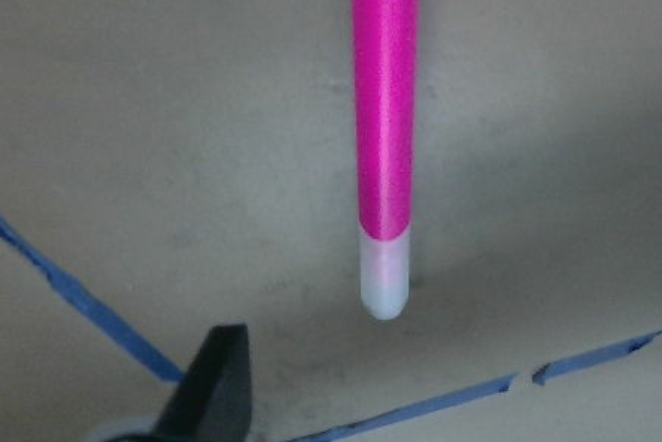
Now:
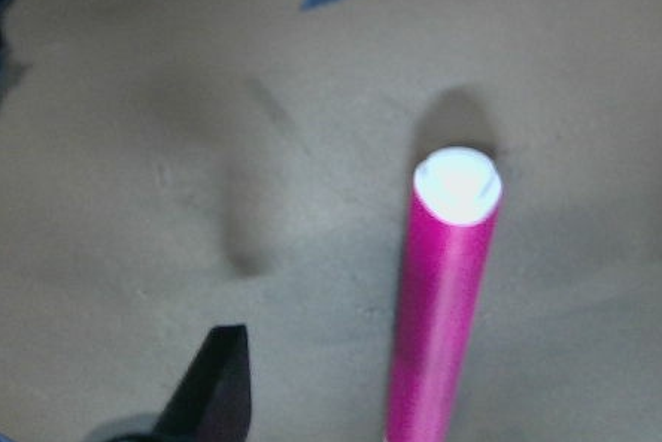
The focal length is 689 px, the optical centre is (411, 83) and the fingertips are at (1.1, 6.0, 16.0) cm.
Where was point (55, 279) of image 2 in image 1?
[72, 57]
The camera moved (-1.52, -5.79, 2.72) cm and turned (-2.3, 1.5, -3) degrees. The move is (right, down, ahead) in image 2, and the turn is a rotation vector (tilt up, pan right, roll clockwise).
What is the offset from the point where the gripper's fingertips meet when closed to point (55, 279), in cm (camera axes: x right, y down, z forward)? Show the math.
Match in image 1: (72, 57)
Lens distortion: small
Corrected for the turn = (72, 57) rotated by (2.3, -1.5, 3) degrees = (51, 10)
Shift in y = 10 - 279 = -269 px
Pixels from centre = 10 - 83 = -73 px
Depth = (focal length * move down - pixels from centre * move ahead) / shift = (689 * (-5.79) - (-73) * 2.72) / (-269) = (-3989.31 - (-198.56)) / (-269) = -3790.75 / (-269) = 14.1 cm
Right of the camera = (x - centre x) * depth / focal length = (55 - 411) * 14.1 / 689 = -7.3 cm
Down from the camera = (y - centre y) * depth / focal length = (279 - 83) * 14.1 / 689 = 4.0 cm
Offset = (right, down, depth) - fingertips = (-7.3, 4.0, 14.1) - (1.1, 6.0, 16.0) = (-8.4, -2.0, -1.9) cm
Between the fingers? no
